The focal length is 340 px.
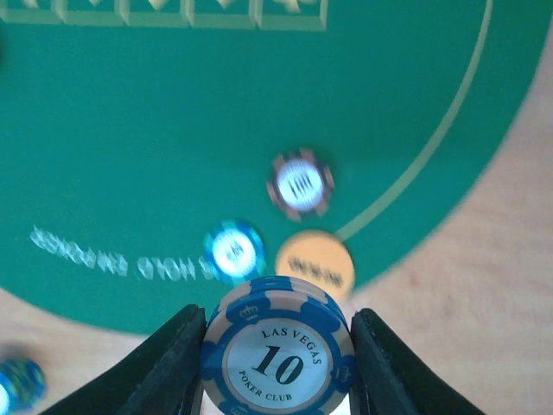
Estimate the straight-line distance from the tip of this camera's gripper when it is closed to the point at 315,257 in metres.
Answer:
0.122

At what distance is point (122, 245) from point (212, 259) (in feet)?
0.213

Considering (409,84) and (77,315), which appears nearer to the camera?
(409,84)

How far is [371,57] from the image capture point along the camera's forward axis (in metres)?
0.211

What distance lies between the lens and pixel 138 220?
0.754ft

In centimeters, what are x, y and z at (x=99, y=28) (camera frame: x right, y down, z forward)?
(-12.0, -12.1, 22.7)

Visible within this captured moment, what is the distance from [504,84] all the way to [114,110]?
251 millimetres

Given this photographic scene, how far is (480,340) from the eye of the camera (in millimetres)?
214

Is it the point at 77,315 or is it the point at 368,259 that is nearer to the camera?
the point at 368,259

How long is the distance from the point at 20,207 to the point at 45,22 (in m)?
0.130

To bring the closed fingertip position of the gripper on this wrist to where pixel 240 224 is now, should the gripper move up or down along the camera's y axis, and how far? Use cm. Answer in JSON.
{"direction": "up", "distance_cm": 2.2}

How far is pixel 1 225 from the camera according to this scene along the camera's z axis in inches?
9.45

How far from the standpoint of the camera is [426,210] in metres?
0.212

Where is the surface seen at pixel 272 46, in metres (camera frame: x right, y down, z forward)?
(-0.003, -0.103, 0.217)

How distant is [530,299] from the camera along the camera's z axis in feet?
0.688

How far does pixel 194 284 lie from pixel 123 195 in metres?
0.078

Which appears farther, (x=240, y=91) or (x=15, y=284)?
(x=15, y=284)

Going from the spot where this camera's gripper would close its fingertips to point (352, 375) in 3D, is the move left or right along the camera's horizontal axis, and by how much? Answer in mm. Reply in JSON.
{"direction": "right", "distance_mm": 18}

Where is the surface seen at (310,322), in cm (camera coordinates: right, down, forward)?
(0.8, 2.8, 8.1)

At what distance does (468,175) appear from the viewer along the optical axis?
0.209 meters

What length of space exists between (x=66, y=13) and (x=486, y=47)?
275mm

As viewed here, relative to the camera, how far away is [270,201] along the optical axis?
0.724 ft

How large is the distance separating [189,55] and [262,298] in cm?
19.4

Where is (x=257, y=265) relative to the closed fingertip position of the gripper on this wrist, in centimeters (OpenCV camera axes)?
(-1.4, 0.4, 12.4)

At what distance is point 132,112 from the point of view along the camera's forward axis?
22.7cm
